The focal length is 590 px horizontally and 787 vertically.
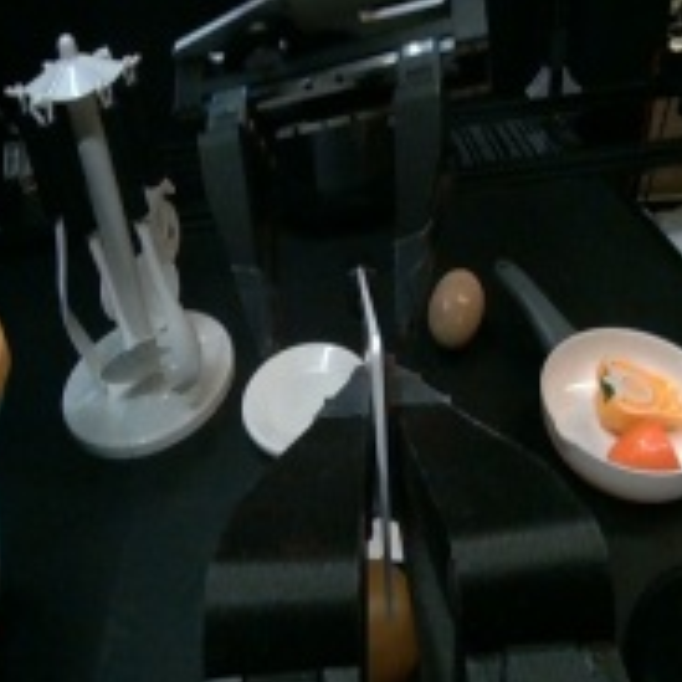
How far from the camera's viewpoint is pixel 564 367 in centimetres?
42.7

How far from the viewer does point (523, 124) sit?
794 millimetres

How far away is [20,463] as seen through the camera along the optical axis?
45.0 cm

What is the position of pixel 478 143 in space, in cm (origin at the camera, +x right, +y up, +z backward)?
(18.5, 19.9, -76.6)

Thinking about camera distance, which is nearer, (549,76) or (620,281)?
(620,281)

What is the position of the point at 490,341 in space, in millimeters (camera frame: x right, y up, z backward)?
(126, 0, -491)

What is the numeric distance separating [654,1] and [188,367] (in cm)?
70.5

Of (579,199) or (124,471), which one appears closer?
(124,471)

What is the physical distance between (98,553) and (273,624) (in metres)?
0.359

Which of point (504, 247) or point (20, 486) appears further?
point (504, 247)

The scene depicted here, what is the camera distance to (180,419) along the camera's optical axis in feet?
1.484

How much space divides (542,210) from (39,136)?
1.595 ft

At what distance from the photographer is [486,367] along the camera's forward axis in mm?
469

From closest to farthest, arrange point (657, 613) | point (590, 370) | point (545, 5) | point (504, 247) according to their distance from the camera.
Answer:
point (657, 613) < point (590, 370) < point (504, 247) < point (545, 5)

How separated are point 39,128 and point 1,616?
22.6 cm

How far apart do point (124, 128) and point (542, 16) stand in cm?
63.3

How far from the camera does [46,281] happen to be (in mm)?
623

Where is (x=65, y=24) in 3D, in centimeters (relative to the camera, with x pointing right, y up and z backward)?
(-35.7, 30.8, -74.8)

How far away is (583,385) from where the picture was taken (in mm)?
425

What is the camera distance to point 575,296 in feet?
1.709

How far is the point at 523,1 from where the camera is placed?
777mm

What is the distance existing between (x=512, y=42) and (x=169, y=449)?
0.638 metres

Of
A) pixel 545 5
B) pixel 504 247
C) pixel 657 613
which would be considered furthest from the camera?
pixel 545 5
